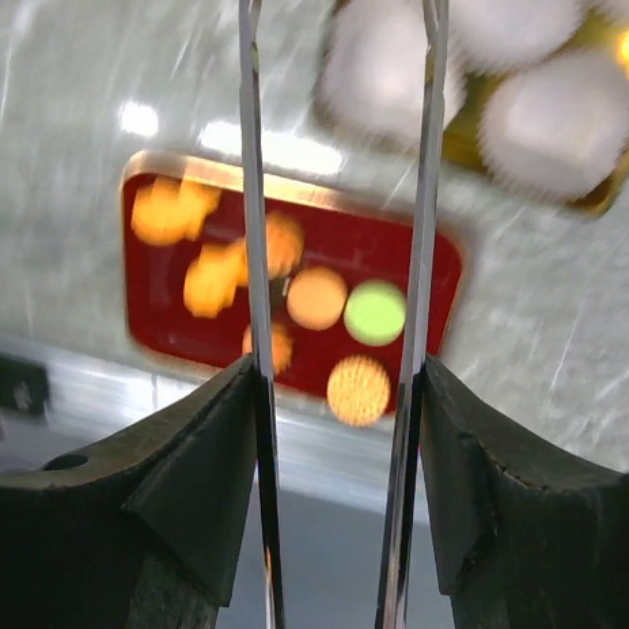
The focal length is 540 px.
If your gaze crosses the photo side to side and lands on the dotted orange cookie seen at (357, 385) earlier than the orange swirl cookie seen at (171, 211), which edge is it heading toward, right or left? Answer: Left.
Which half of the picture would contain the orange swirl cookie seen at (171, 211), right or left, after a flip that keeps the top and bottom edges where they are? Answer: Right.
